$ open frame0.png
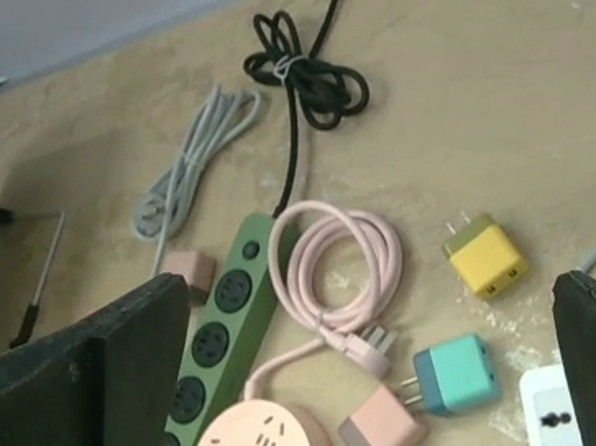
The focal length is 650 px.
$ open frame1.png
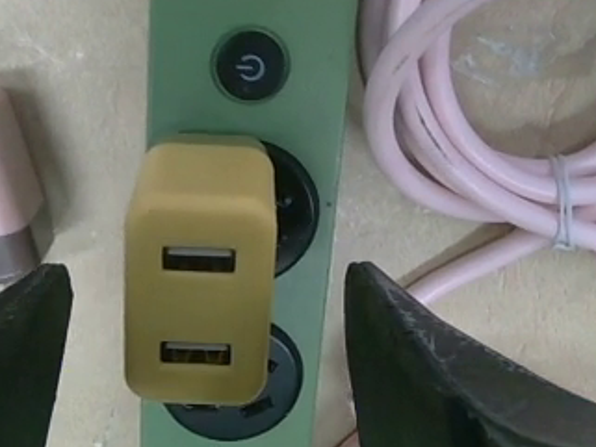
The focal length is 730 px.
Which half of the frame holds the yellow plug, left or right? left
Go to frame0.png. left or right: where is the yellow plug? right
